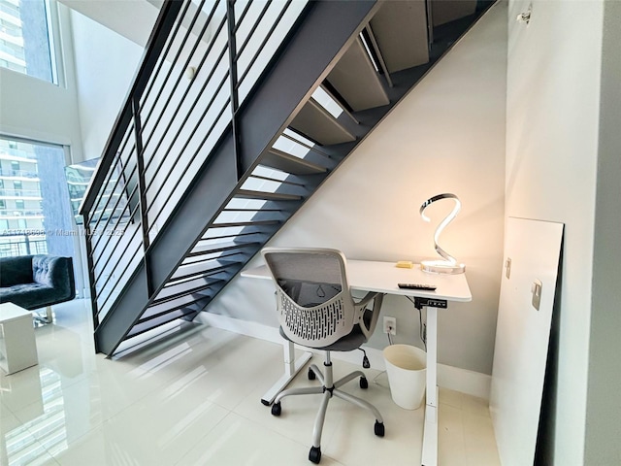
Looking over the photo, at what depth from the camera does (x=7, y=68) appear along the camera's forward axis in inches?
130

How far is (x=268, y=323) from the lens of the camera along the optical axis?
7.84 feet

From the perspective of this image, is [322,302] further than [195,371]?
No

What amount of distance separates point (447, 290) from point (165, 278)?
1.70m

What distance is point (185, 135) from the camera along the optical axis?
2.75m

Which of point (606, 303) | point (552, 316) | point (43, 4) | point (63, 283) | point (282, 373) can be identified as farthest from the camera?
point (43, 4)

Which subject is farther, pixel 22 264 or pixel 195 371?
pixel 22 264

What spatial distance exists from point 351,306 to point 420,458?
80 centimetres

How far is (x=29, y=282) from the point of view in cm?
305

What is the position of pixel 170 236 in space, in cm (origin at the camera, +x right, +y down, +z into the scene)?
(-91, 2, 164)

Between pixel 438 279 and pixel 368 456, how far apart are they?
0.94 m

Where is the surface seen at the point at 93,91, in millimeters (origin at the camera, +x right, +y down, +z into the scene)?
(-3123, -2033, 3660)

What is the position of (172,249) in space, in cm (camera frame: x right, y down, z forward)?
(-90, 11, 165)

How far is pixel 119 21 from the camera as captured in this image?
6.65 feet

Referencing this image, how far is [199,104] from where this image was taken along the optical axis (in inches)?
98.4

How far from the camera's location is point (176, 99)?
9.07 feet

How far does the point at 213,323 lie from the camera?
2.70 m

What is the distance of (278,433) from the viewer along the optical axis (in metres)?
1.37

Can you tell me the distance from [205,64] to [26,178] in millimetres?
3214

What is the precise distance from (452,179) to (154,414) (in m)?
2.31

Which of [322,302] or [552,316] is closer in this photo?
[552,316]

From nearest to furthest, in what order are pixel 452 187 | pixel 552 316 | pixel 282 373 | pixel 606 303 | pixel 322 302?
pixel 606 303
pixel 552 316
pixel 322 302
pixel 452 187
pixel 282 373

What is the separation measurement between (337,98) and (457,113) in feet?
2.39
